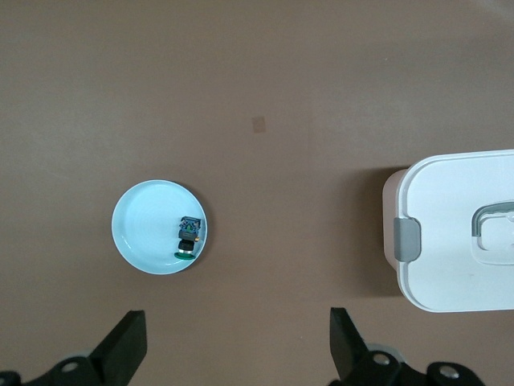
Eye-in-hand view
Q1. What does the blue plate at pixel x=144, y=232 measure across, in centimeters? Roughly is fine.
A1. Around 18 cm, I'd say.

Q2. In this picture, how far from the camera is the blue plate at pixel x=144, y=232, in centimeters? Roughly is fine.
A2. About 61 cm from the camera.

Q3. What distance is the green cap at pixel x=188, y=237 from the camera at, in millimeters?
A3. That's 584 mm.

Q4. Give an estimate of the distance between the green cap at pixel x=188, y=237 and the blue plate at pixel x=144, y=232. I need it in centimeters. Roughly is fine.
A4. Approximately 10 cm.

